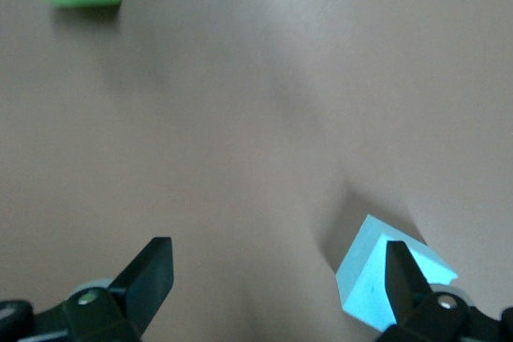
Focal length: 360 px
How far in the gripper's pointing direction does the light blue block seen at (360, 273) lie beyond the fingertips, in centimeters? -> 8 cm or so.
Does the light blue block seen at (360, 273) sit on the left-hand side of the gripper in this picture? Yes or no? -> no
